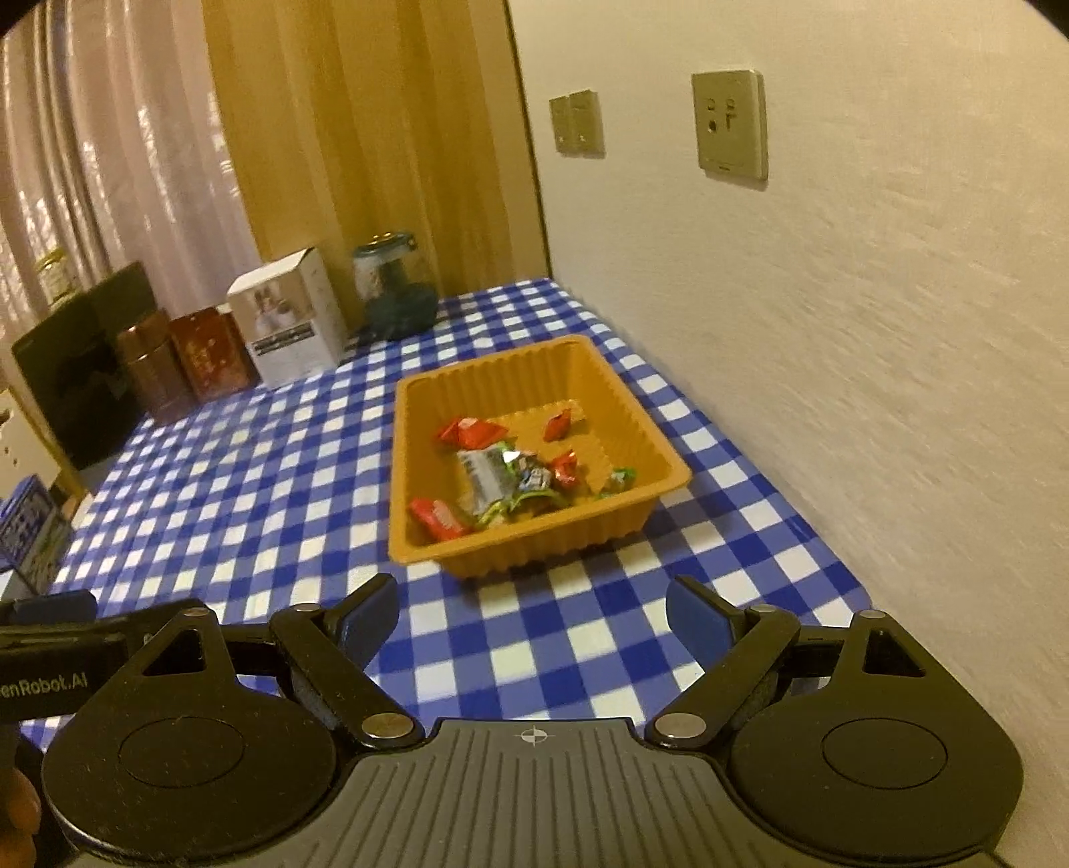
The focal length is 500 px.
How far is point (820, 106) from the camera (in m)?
0.205
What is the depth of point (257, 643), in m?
0.078
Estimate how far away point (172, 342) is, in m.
0.687
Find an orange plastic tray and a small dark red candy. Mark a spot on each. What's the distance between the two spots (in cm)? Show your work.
Orange plastic tray: pixel (521, 387), depth ≈ 54.7 cm
Small dark red candy: pixel (558, 426), depth ≈ 49.8 cm
Offset in the image plane ≈ 6.0 cm
Depth offset = 54.7 − 49.8 = 4.9 cm
Straight-line distance = √(offset in the image plane² + depth offset²) = √(6.0² + 4.9²) = 7.7 cm
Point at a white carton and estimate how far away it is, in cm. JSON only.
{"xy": [284, 306], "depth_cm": 67.0}
